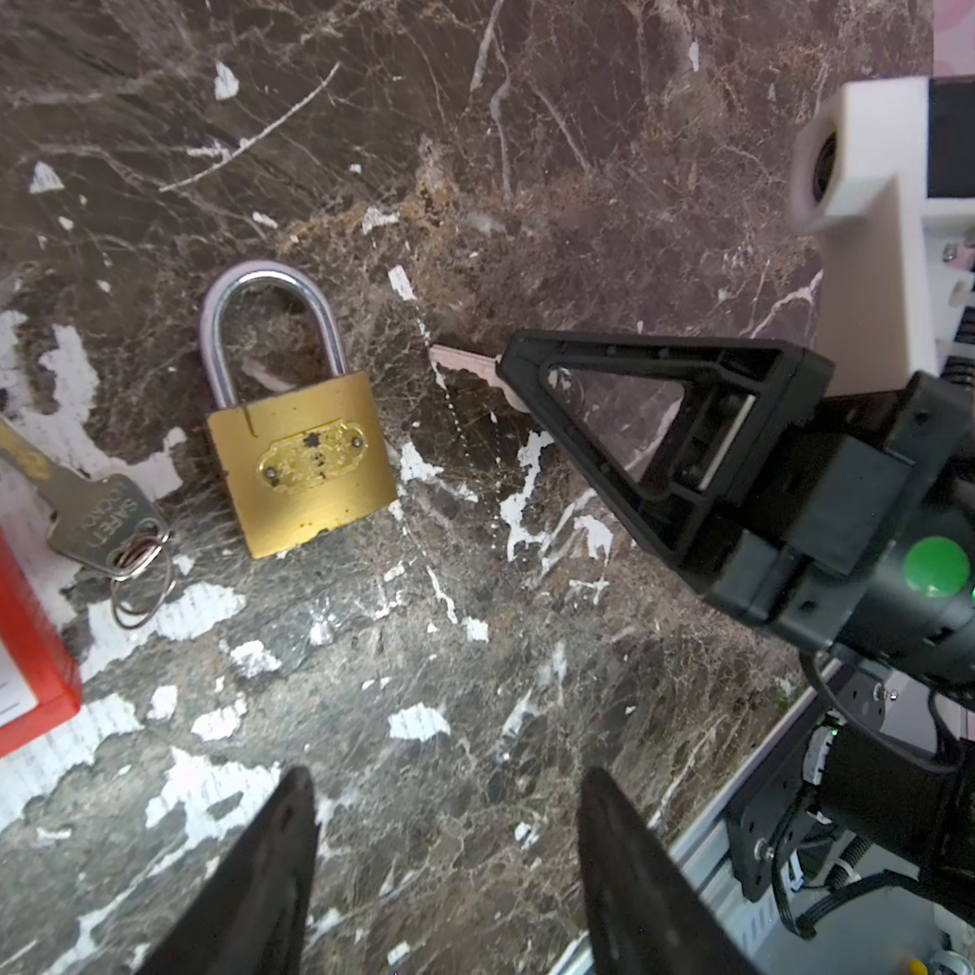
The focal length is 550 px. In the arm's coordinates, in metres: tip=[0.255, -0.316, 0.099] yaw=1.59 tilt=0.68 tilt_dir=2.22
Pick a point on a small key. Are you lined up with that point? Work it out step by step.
Small key: at (461, 360)
Spot straight below the gripper: (277, 640)
Offset right in the image ~ 0.067 m
Offset up in the image ~ 0.085 m
Image right, in the arm's axes = (cos(yaw), sin(yaw)) = (cos(1.59), sin(1.59)) = (-0.019, 1.000)
Image up, in the arm's axes = (-sin(yaw), cos(yaw)) = (-1.000, -0.019)
Move = offset right * image right + offset up * image up = 0.067 * (-0.019, 1.000) + 0.085 * (-1.000, -0.019) = (-0.086, 0.065) m
New position = tip + move = (0.255, -0.316) + (-0.086, 0.065) = (0.169, -0.251) m
Length of the move = sqrt((-0.086)**2 + 0.065**2) = 0.108 m
Lined up (within 0.02 m)? 0.108 >= 0.02, so no
